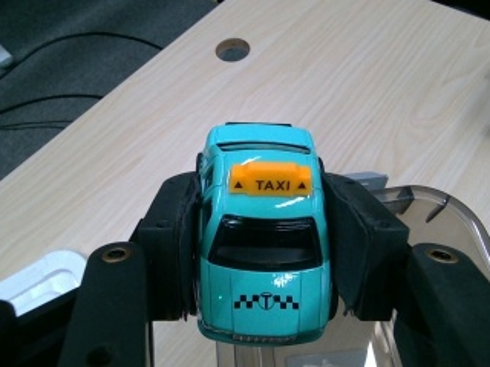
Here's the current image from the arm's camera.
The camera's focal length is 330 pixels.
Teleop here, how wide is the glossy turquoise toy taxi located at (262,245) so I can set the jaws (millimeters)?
roughly 34 millimetres
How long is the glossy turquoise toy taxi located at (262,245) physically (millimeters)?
roughly 69 millimetres
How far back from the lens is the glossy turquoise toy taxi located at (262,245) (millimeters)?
roughly 88 millimetres
